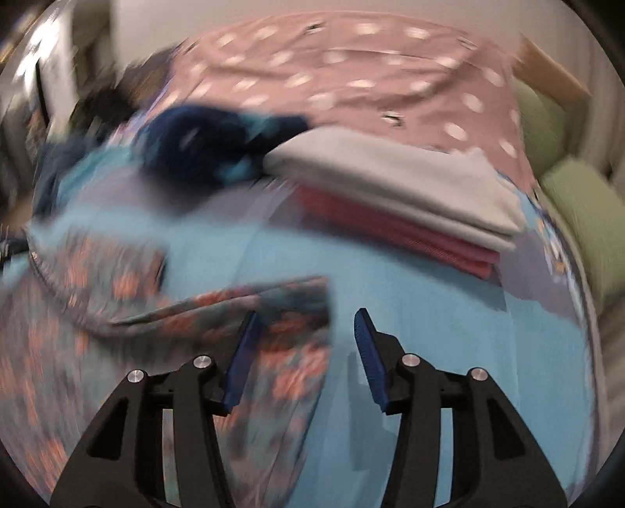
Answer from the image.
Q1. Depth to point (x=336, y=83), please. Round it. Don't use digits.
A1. sixty-two centimetres

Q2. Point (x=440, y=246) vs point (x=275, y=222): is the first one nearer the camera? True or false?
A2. true

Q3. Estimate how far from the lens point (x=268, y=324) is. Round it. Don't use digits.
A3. thirteen centimetres

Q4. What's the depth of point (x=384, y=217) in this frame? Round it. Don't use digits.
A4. eighteen centimetres

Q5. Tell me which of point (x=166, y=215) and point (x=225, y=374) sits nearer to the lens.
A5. point (x=225, y=374)

